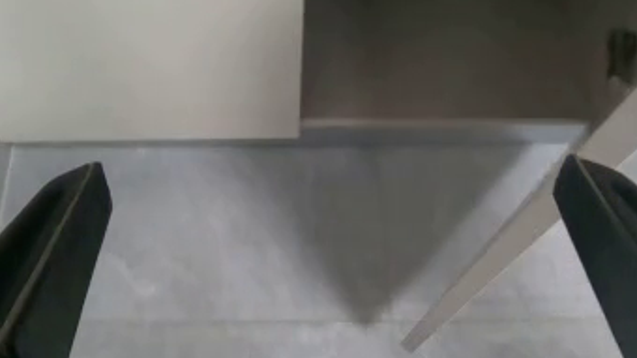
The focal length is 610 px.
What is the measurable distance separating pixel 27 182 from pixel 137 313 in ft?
0.82

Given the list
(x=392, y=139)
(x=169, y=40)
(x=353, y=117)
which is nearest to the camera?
(x=169, y=40)

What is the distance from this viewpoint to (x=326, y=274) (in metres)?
0.83

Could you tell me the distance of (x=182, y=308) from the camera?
804 mm

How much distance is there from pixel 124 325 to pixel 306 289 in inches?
9.63

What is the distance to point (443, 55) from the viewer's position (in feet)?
2.64

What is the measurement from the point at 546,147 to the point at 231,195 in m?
0.47

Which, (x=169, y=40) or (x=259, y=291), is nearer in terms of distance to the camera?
(x=169, y=40)

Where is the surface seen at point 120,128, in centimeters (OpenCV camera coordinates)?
(-23.7, -6.1, 73.0)

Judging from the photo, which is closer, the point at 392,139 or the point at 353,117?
the point at 353,117

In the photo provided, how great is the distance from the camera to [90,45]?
23.35 inches

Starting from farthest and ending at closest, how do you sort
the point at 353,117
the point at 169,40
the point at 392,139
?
1. the point at 392,139
2. the point at 353,117
3. the point at 169,40

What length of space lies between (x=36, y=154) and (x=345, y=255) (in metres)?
0.46

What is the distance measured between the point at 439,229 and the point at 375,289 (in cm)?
12.6

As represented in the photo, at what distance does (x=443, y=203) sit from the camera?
881 millimetres

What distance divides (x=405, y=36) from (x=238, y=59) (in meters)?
0.28

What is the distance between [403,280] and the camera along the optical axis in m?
0.83

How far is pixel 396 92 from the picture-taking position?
2.567 feet

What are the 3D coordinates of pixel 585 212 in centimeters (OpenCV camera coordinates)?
(5.4, 0.7, 12.6)

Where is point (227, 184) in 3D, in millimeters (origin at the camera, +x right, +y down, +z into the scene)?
(-130, 8, 870)

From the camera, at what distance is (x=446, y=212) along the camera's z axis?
875mm

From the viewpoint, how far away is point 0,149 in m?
0.84
